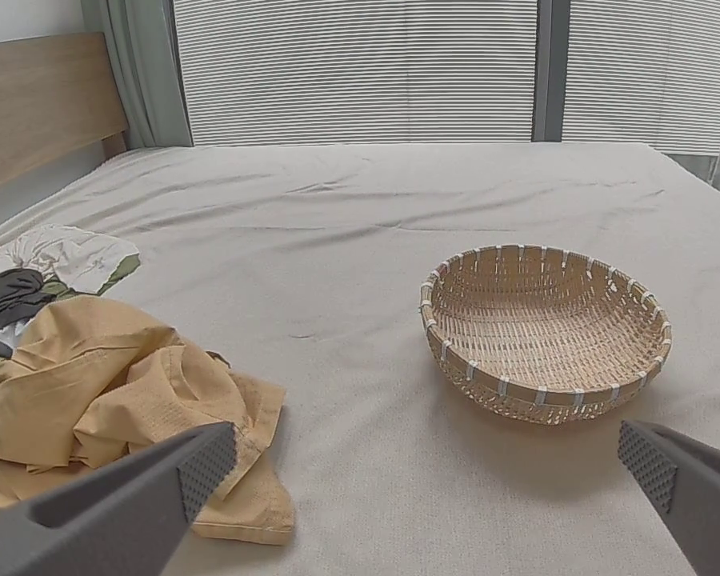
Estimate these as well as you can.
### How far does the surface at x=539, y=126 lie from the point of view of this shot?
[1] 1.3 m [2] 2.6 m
[1]

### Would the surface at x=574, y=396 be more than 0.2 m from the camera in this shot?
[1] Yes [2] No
[1]

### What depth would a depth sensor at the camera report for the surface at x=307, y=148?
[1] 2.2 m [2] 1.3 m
[2]

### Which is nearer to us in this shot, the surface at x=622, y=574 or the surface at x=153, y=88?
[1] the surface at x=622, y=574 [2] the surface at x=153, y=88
[1]

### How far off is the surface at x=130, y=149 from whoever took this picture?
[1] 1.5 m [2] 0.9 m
[1]

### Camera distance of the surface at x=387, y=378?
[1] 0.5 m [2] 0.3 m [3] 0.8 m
[1]

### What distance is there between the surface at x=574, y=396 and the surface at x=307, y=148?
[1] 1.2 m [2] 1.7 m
[1]

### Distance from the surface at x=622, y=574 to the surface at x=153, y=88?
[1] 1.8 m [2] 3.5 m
[1]

